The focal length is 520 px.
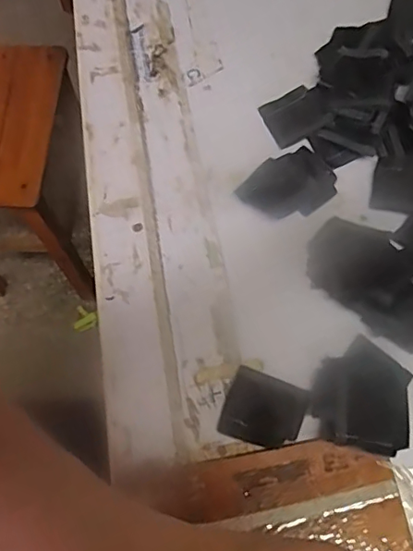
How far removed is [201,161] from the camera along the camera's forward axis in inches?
17.66

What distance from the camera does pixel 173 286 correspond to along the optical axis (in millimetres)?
407

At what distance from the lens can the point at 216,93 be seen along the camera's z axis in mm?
479

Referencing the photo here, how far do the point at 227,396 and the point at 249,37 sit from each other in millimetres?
340

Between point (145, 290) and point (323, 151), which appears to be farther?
point (323, 151)

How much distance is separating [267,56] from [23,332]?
0.935 metres

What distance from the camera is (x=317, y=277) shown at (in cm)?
40.0

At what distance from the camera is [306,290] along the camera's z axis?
0.398 metres

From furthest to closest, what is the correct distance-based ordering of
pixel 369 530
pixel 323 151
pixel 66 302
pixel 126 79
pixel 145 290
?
pixel 66 302
pixel 126 79
pixel 323 151
pixel 145 290
pixel 369 530

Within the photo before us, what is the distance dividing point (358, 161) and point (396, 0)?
0.683ft

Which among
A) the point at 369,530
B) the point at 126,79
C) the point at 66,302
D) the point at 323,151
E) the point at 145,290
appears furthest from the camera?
the point at 66,302

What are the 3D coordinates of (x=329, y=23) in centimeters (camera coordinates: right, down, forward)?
(12.0, -24.5, 50.1)

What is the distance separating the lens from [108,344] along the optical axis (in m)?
0.385

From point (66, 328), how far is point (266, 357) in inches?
35.68

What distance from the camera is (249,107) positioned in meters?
0.464

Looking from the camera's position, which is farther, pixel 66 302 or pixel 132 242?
pixel 66 302

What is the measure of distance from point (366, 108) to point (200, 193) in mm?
159

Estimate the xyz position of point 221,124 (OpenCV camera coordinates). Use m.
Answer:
(0.013, -0.134, 0.459)

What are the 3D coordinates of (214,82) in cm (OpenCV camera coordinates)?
(0.8, -18.0, 48.5)

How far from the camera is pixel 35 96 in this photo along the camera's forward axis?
877 mm

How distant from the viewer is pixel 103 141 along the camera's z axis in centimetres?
45.9

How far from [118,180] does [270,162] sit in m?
0.129

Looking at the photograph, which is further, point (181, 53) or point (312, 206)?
point (181, 53)
